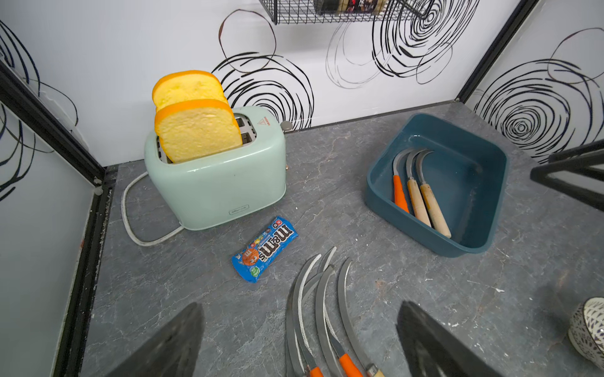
The fingertips would draw level with the toaster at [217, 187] after a forward move of 24.8 cm.
Relative to the end effector, the toaster falls on the left.
